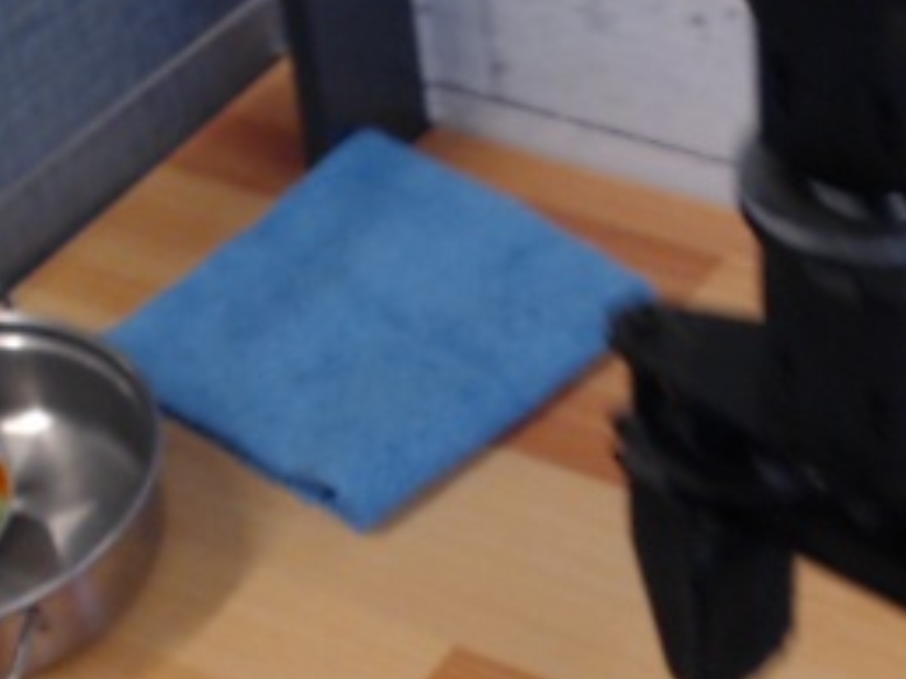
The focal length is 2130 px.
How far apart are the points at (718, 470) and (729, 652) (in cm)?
4.1
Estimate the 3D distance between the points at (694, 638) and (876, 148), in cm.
10.9
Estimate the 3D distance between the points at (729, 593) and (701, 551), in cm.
1.5
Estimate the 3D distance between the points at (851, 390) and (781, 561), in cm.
7.3
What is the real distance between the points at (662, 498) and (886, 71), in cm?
9.5
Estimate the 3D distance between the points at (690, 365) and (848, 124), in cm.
6.6
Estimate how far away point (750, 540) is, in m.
0.359
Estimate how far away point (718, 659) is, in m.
0.365
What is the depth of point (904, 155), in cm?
27.0
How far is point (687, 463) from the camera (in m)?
0.339
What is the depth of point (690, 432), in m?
0.340
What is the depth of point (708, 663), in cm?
36.3
